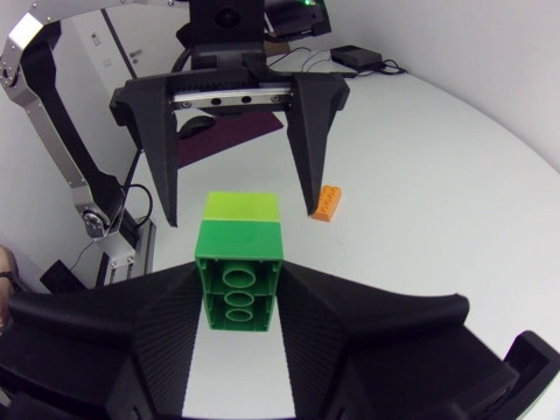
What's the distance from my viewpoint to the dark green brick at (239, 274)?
4.5 inches.
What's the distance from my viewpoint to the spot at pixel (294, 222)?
17.3 inches.
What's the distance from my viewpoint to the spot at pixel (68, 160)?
11.6 inches.
